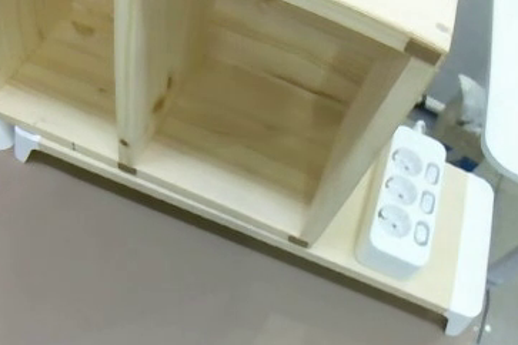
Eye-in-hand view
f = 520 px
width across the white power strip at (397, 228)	7.5 cm.
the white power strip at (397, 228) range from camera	52.0 cm.
